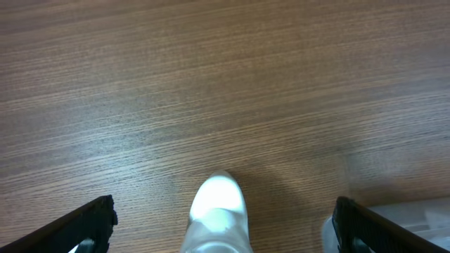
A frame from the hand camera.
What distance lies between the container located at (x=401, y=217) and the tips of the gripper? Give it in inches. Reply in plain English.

The container located at (x=401, y=217) is 8.1 inches away.

